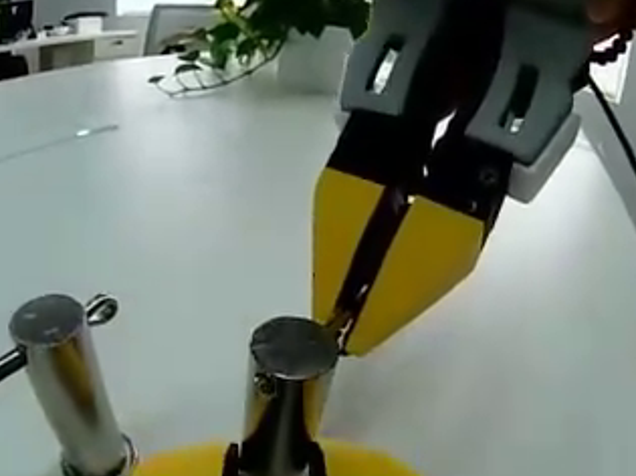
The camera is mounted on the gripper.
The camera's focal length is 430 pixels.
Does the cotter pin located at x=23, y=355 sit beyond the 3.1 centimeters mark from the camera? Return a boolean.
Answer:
True
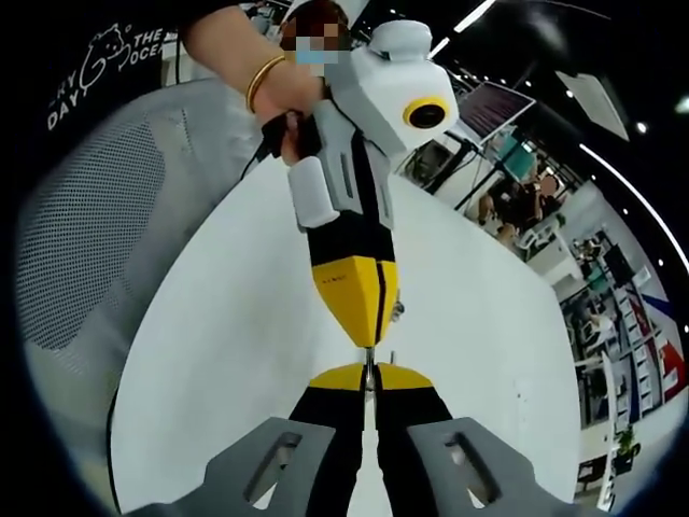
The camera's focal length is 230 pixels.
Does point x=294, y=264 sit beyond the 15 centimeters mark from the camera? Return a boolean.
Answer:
True
